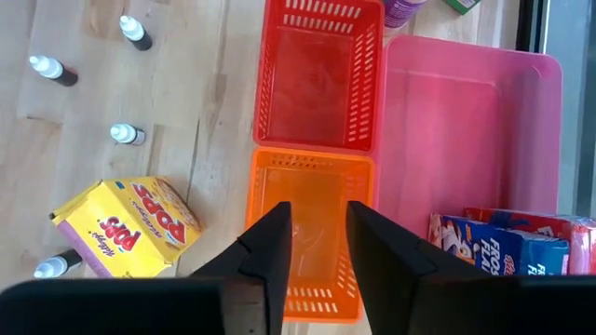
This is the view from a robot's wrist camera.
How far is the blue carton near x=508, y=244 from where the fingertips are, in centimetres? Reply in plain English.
The gap between the jaw tips and the blue carton near x=508, y=244 is about 20.6 centimetres.
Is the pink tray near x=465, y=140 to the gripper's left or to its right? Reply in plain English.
In the photo, the pink tray near x=465, y=140 is found to the right of the gripper.
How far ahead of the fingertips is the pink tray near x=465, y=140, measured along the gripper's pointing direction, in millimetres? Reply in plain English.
Along the tool axis, the pink tray near x=465, y=140 sits beyond the tool tip by 248 millimetres.
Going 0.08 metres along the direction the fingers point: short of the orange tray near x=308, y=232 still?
yes
